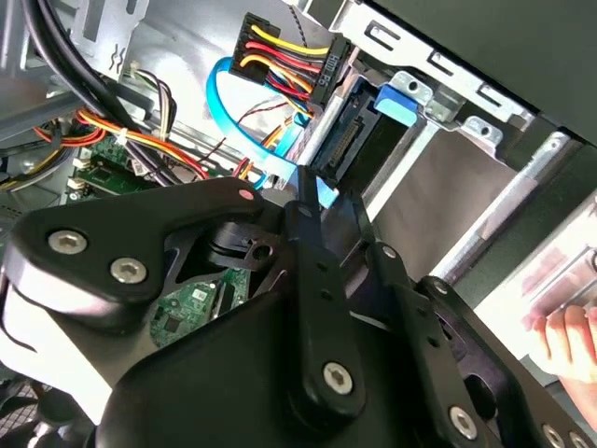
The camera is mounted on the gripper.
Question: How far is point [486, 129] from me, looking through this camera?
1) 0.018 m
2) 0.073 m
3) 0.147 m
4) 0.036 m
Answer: 3

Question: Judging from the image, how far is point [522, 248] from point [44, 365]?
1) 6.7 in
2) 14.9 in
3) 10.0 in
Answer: 1

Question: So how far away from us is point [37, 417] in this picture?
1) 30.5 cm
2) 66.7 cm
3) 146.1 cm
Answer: 1

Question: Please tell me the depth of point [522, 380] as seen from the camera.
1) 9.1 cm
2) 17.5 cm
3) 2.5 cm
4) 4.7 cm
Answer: 1

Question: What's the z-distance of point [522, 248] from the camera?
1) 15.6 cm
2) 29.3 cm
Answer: 1

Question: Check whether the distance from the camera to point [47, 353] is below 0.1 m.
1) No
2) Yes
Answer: 2

